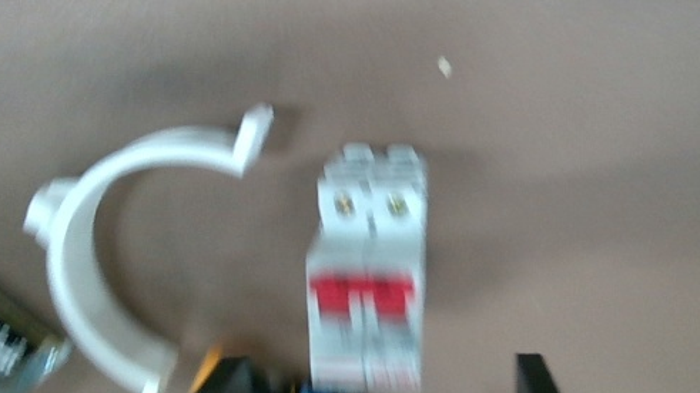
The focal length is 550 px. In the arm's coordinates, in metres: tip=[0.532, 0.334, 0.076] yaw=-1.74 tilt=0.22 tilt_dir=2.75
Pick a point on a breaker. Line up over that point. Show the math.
Breaker: pixel (365, 257)
Spot straight below the gripper: (386, 345)
Error right in the image ~ -0.007 m
Error up in the image ~ 0.027 m
Image right, in the arm's axes = (cos(yaw), sin(yaw)) = (cos(-1.74), sin(-1.74)) = (-0.168, -0.986)
Image up, in the arm's axes = (-sin(yaw), cos(yaw)) = (0.986, -0.168)
Move = error right * image right + error up * image up = -0.007 * (-0.168, -0.986) + 0.027 * (0.986, -0.168) = (0.028, 0.002) m
New position = tip + move = (0.532, 0.334) + (0.028, 0.002) = (0.560, 0.336) m
Length of the move = sqrt(0.028**2 + 0.002**2) = 0.028 m
Lined up to begin with (within 0.02 m)? 0.028 >= 0.02, so no
